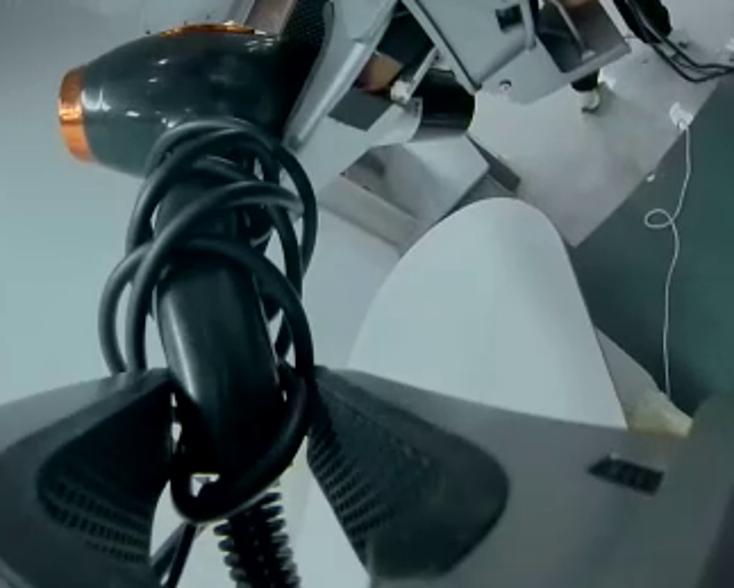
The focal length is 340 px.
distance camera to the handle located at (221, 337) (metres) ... 0.09
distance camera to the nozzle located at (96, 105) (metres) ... 0.09
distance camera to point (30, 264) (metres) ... 0.45
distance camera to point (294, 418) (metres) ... 0.10
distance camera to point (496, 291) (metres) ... 0.52
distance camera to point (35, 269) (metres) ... 0.46
